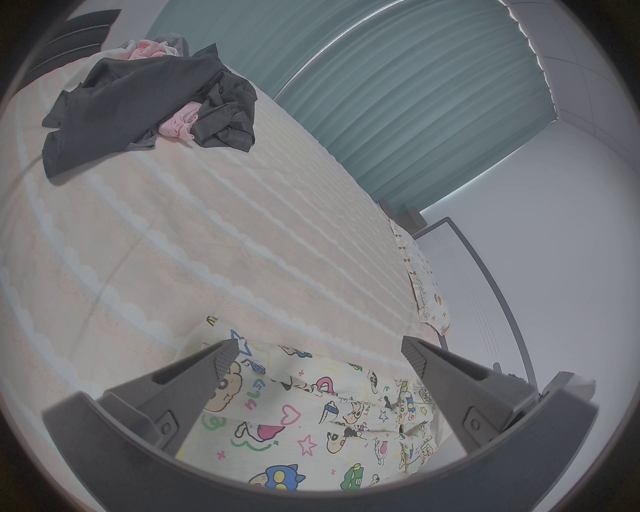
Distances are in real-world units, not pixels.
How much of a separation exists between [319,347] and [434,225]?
159.4cm

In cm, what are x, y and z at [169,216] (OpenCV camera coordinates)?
(-17.4, -4.6, 16.2)

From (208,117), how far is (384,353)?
60.4cm

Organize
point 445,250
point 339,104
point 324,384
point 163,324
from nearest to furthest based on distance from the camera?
1. point 163,324
2. point 324,384
3. point 339,104
4. point 445,250

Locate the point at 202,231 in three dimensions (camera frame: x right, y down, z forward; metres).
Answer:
(-0.143, -0.031, 0.188)

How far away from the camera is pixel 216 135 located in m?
0.275

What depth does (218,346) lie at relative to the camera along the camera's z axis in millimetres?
75

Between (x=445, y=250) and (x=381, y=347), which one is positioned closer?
(x=381, y=347)

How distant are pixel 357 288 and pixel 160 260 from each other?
14.54 inches

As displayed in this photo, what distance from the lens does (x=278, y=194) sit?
1.150 feet

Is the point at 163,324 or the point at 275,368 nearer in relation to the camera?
the point at 163,324

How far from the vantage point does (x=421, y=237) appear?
1.402 m

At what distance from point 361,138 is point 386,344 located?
4.645 ft

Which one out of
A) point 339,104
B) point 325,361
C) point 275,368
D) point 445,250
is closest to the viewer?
point 275,368

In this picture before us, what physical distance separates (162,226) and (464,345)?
4.244 ft

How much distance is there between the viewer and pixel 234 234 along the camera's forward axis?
222mm

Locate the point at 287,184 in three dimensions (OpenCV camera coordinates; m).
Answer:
(-0.076, -0.173, 0.398)

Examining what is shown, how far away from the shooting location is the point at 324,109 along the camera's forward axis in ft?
3.417

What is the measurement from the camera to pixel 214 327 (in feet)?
0.478

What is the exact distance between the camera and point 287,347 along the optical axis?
195mm

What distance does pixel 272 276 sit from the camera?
237mm

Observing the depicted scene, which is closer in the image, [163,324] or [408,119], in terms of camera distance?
[163,324]

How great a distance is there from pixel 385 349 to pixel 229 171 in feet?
1.605
